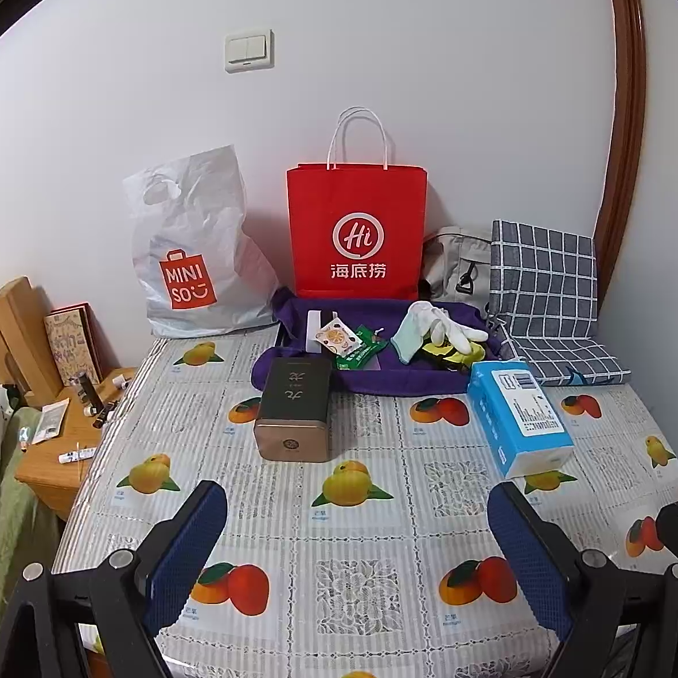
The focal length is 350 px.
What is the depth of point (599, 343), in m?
0.589
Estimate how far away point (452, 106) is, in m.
0.492
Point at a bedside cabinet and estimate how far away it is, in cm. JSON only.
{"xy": [71, 444], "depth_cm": 59.3}
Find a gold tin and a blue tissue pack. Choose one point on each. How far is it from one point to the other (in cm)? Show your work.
Gold tin: at (295, 409), depth ≈ 38.3 cm
Blue tissue pack: at (518, 415), depth ≈ 39.0 cm
Offset in the image plane ≈ 26.1 cm
Depth offset = 39.0 − 38.3 = 0.7 cm
Total distance = √(offset in the image plane² + depth offset²) = √(26.1² + 0.7²) = 26.1 cm
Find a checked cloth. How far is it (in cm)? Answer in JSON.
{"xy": [547, 289], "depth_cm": 57.0}
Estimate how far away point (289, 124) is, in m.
0.503
